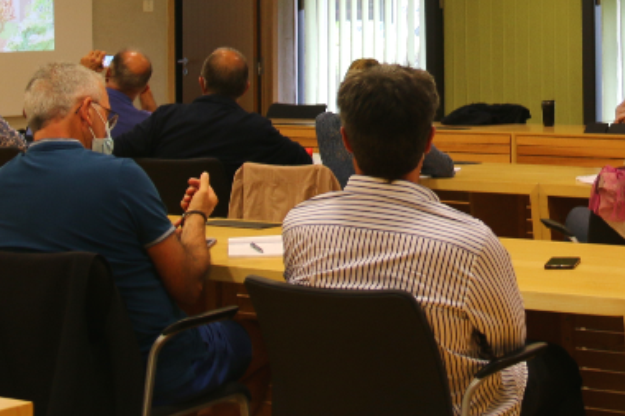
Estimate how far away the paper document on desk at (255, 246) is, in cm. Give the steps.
Opposite edges: (226, 247), (283, 245)
Real span ≈ 14.3 cm
Span in pixels = sqrt((283 - 226)^2 + (247 - 245)^2) = 57 px
Focal length ≈ 1550 px
Distance from the camera = focal length * real span / span in pixels = 1550 * 14.3 / 57 = 388.9 cm
